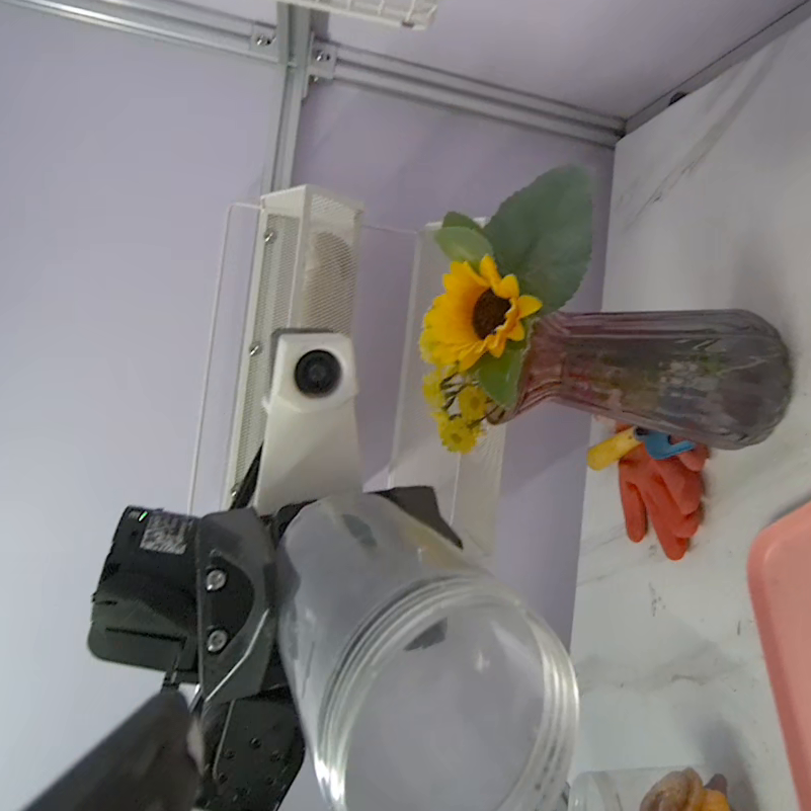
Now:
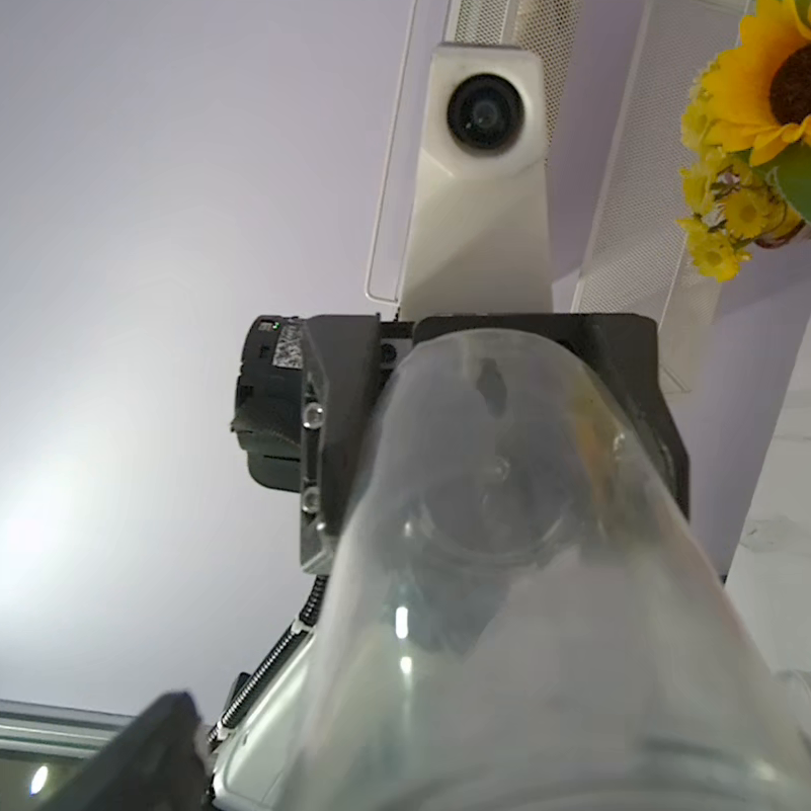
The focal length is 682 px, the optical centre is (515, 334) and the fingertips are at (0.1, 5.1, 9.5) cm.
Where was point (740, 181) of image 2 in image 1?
[464, 381]
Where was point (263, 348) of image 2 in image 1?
[133, 533]
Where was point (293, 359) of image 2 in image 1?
[158, 543]
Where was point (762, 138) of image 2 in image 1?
[464, 351]
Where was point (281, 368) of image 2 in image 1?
[147, 550]
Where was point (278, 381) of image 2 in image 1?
[144, 560]
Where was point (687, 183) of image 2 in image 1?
[426, 387]
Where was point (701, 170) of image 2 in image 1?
[433, 377]
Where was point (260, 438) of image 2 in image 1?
[121, 609]
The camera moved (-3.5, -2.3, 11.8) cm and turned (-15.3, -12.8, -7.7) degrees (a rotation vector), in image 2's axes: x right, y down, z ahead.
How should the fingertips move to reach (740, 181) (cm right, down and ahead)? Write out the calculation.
In image 1: (464, 381)
Lens distortion: small
Corrected for the turn = (464, 381) rotated by (15.3, 12.8, 7.7) degrees = (625, 199)
Disparity in x = 625 - 740 = -115 px
Pixels from centre = 625 - 515 = 110 px
Depth = (focal length · move right - pixels from centre · move ahead) / disparity = (682 · (-3.5) - 110 · 11.8) / (-115) = (-2387 - 1298) / (-115) = -3685 / (-115) = 32.0 cm
Right of the camera ≈ 10.6 cm
Down from the camera ≈ -6.7 cm
From the fingertips = (right, down, depth) - fingertips = (10.6, -6.7, 32.0) - (0.1, 5.1, 9.5) = (10.5, -11.8, 22.5) cm
Between the fingers? no
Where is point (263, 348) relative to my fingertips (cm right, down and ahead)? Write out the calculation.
In image 1: (133, 533)
Lens distortion: small, but non-square pixels can throw off triangulation
Depth ≈ 28.1 cm
Right of the camera = (x - centre x) · depth / focal length = (263 - 515) · 28.1 / 682 = -10.4 cm
Down from the camera = (y - centre y) · depth / focal length = (348 - 334) · 28.1 / 682 = 0.6 cm
From the fingertips = (right, down, depth) - fingertips = (-10.4, 0.6, 28.1) - (0.1, 5.1, 9.5) = (-10.5, -4.5, 18.6) cm
Between the fingers? no
